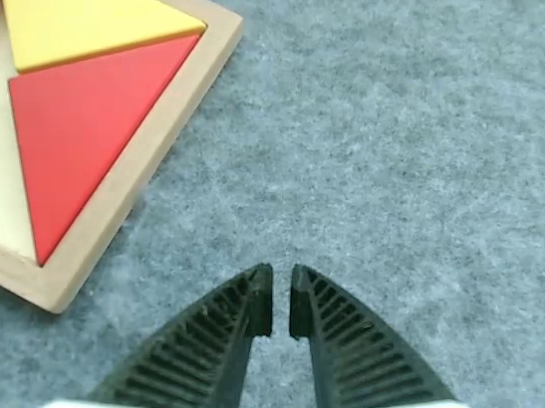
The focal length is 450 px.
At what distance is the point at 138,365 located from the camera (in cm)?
8.9

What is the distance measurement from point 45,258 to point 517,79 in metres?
0.182

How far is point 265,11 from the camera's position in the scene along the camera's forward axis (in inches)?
7.10

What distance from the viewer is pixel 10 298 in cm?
14.9

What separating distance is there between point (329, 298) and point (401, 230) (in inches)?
2.17

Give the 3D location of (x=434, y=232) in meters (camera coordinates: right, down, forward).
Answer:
(0.057, 0.010, 0.155)

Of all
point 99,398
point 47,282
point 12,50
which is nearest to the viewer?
point 99,398

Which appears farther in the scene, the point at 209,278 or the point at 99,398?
the point at 209,278

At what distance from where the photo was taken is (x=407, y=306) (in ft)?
0.486

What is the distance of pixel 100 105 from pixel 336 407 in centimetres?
12.5

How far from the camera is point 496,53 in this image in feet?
0.576

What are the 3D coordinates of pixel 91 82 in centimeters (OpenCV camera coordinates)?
(-6.3, -4.2, 16.0)

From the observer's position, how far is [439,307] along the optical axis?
0.147 m

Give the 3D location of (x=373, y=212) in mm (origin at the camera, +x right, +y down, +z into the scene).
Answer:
(36, 3, 157)

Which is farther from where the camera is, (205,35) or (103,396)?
(205,35)

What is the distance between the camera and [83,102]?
158mm

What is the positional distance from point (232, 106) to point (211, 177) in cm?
2.9

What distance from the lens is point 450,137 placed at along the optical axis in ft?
0.541

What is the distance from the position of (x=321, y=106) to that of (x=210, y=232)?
62 millimetres

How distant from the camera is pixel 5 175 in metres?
0.157

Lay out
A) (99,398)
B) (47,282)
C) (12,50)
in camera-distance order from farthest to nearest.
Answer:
(12,50), (47,282), (99,398)

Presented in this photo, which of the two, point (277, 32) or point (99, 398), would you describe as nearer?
point (99, 398)

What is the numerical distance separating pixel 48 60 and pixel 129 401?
129 millimetres
